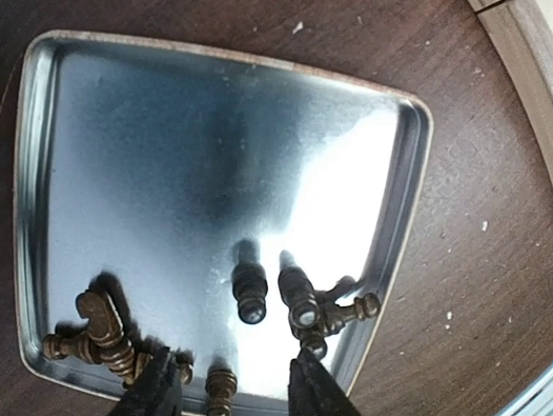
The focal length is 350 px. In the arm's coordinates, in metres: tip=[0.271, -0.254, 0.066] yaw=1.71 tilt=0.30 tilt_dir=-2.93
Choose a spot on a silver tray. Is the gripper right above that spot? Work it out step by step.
Silver tray: pixel (164, 152)
Going straight down, the gripper lands at: (236, 312)
Gap right in the picture ≈ -0.030 m
Gap up in the picture ≈ 0.058 m
Picture right, in the arm's axes = (cos(yaw), sin(yaw)) = (cos(1.71), sin(1.71)) = (-0.139, 0.990)
Picture up, in the arm's axes = (-sin(yaw), cos(yaw)) = (-0.990, -0.139)
Move = gap right * picture right + gap up * picture up = -0.030 * (-0.139, 0.990) + 0.058 * (-0.990, -0.139) = (-0.053, -0.038) m
New position = tip + move = (0.271, -0.254) + (-0.053, -0.038) = (0.218, -0.292) m
Distance to move = sqrt((-0.053)^2 + (-0.038)^2) = 0.065 m
Lined up (within 0.02 m)? 0.065 >= 0.02, so no
